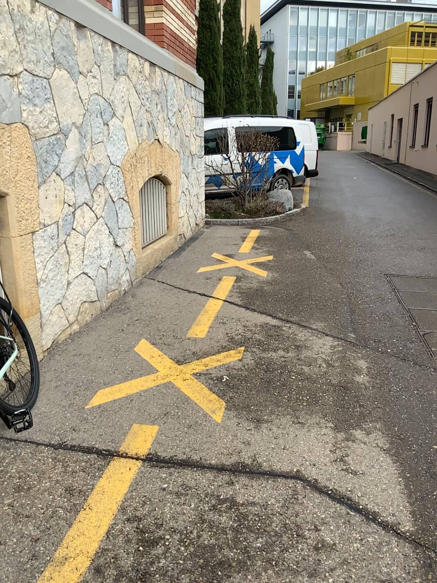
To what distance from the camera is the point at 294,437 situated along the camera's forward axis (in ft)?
8.50

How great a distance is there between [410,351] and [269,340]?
3.43 feet

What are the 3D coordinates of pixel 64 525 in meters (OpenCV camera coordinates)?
(-0.62, 0.94, 2.01)

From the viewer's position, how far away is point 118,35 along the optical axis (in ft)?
14.6

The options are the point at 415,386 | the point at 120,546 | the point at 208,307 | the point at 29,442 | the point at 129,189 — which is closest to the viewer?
the point at 120,546

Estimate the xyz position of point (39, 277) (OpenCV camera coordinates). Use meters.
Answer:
(-1.22, -0.10, 3.35)

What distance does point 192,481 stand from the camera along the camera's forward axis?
2.27 meters

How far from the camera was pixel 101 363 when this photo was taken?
339 centimetres

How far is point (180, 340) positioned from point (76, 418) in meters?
1.22

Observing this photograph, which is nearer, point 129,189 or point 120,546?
point 120,546

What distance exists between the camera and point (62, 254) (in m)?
3.62

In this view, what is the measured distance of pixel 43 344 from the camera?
3.49m

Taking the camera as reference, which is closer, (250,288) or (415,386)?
(415,386)

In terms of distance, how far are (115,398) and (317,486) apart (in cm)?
129

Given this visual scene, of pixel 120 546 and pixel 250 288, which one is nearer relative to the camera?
pixel 120 546

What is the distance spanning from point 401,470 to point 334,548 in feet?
2.03

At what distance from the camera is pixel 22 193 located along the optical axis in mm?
3086

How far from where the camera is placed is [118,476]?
230cm

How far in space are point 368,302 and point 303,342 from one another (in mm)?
1204

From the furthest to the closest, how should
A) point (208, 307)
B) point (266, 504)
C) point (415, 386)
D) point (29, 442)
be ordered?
point (208, 307) → point (415, 386) → point (29, 442) → point (266, 504)

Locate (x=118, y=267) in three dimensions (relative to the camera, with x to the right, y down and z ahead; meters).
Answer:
(-0.97, -0.23, 4.76)

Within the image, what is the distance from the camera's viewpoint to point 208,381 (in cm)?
316

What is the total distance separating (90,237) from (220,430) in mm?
2128
